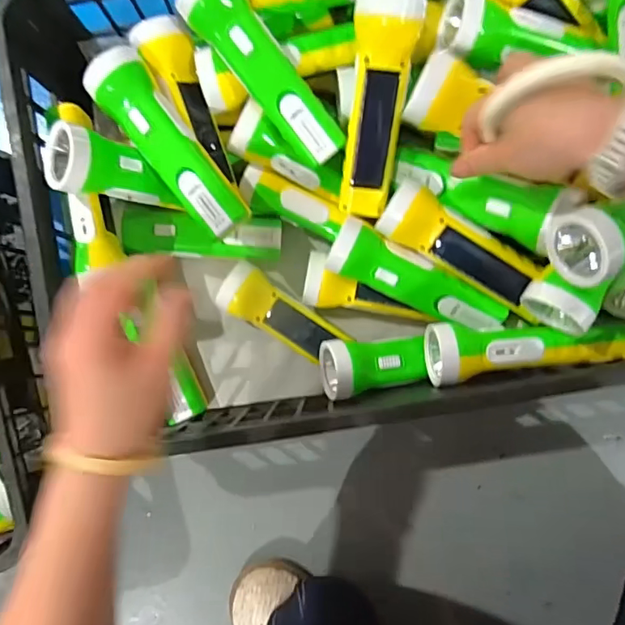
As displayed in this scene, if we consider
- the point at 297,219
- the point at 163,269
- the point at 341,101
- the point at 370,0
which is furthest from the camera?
the point at 297,219

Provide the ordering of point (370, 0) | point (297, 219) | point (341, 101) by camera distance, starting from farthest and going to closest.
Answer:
point (297, 219), point (341, 101), point (370, 0)

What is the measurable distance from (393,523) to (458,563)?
79mm

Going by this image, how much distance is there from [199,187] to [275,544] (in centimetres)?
36.5

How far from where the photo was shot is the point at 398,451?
1.757 feet

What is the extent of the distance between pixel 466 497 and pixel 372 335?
7.81 inches

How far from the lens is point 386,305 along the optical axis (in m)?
0.51

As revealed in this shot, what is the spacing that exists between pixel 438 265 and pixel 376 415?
0.483 feet

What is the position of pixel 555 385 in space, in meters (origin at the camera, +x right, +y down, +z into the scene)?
(0.189, 0.058, 0.396)

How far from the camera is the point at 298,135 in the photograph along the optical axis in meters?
0.44

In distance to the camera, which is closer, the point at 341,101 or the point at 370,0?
the point at 370,0

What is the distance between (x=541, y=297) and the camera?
15.87 inches

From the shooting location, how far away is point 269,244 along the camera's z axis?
0.51m

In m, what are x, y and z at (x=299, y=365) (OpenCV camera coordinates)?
(-0.013, 0.055, 0.514)

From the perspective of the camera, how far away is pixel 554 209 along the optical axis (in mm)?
390

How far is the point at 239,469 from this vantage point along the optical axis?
54.0 centimetres

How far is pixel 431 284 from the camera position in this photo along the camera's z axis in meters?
0.46

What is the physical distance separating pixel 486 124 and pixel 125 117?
28.9cm

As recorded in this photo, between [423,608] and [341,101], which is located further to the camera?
[423,608]

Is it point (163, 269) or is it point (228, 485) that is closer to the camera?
point (163, 269)

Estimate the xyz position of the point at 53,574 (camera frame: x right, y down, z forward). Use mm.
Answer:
(-145, 147, 277)

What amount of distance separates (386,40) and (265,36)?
0.319 ft

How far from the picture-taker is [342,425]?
1.307ft
